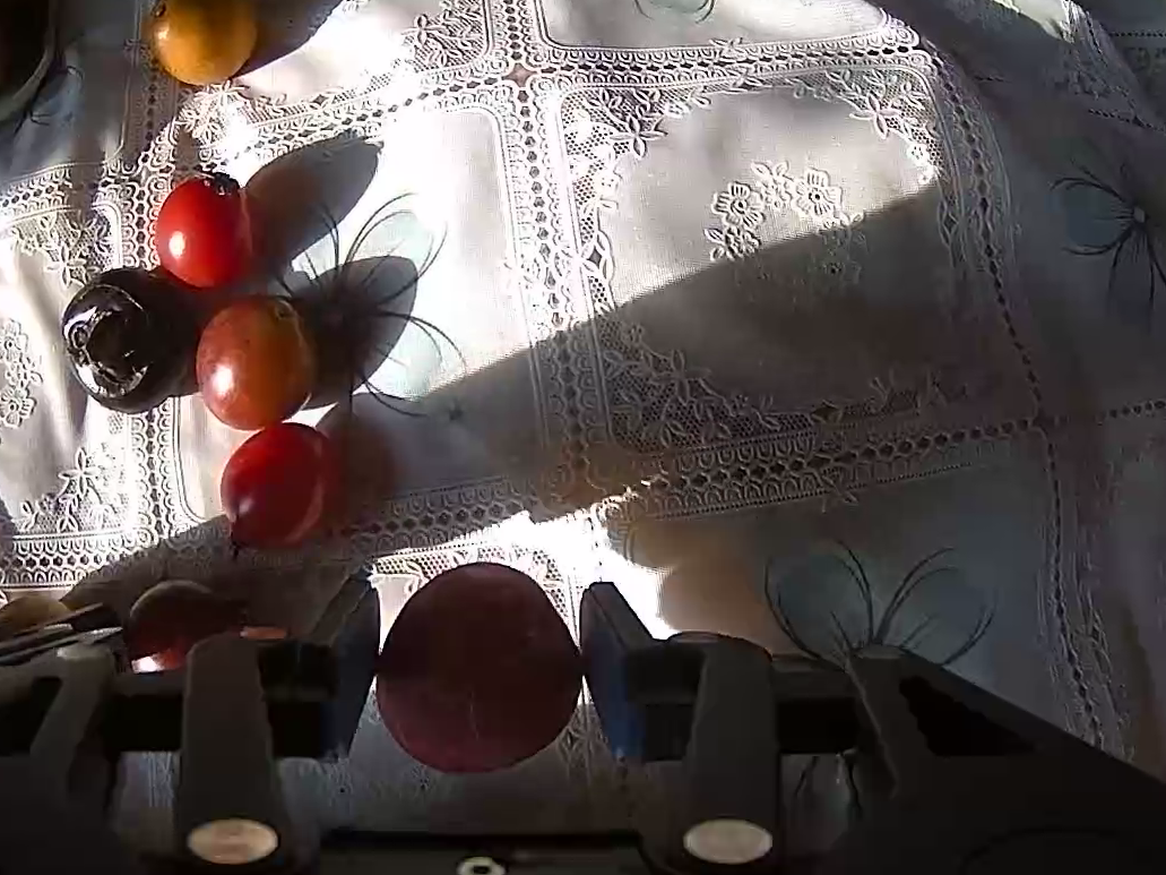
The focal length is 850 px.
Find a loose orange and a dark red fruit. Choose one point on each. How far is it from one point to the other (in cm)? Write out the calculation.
Loose orange: at (204, 32), depth ≈ 25.1 cm
Dark red fruit: at (478, 676), depth ≈ 12.8 cm
Gap in the image plane ≈ 19.0 cm
Depth gap = 25.1 - 12.8 = 12.3 cm
Straight-line distance = sqrt(gap in the image plane^2 + depth gap^2) = sqrt(19.0^2 + 12.3^2) = 22.6 cm
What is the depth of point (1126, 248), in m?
0.21
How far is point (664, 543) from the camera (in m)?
0.21
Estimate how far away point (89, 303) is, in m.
0.23
